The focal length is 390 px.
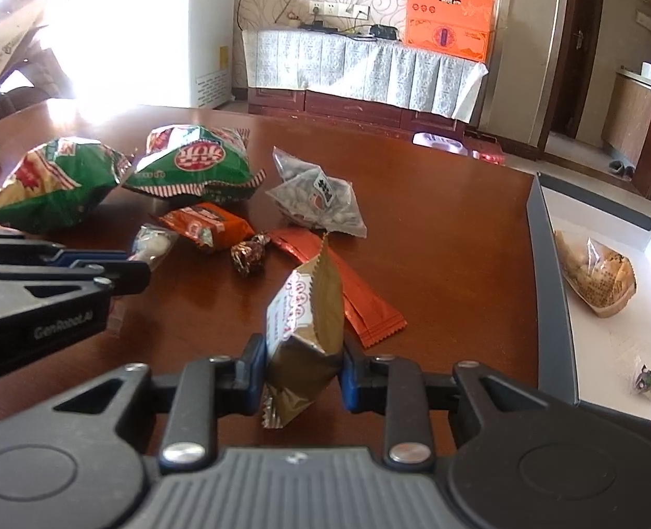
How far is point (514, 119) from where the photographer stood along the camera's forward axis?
77.88 inches

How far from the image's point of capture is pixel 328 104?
1.87m

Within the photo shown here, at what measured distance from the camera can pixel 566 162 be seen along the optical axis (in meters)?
2.12

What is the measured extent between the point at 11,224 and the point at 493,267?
0.37 m

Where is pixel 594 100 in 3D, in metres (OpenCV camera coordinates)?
(2.518, -1.463, 2.683)

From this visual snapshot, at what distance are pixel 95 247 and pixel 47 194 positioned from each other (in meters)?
0.06

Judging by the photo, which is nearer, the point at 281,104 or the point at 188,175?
the point at 188,175

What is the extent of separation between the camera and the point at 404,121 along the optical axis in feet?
5.95

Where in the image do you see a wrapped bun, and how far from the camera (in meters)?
(596, 274), 0.224 meters

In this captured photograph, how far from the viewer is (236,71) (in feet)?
7.21

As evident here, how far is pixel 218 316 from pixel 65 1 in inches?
99.09

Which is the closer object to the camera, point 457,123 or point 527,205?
point 527,205

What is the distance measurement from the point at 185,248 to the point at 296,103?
6.081 ft

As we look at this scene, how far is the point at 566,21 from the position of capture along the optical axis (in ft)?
5.00

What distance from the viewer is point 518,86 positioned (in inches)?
73.06

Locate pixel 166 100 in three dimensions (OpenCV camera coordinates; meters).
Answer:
(-0.849, -0.887, 1.827)

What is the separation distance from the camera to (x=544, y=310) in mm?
226

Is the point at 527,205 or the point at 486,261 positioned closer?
the point at 486,261
